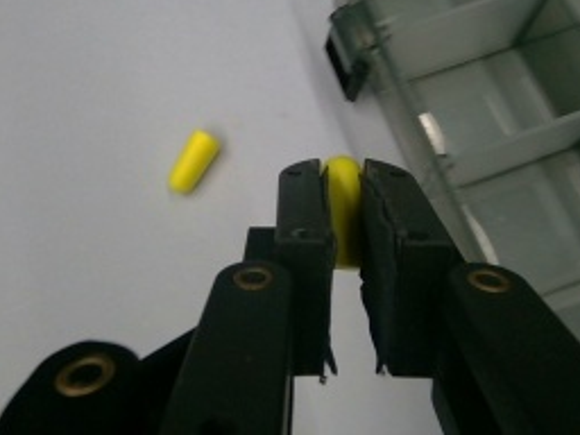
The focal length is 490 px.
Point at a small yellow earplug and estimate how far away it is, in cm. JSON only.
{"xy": [340, 189], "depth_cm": 9.2}
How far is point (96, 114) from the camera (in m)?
0.210
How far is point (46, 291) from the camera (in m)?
0.186
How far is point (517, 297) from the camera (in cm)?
6.3
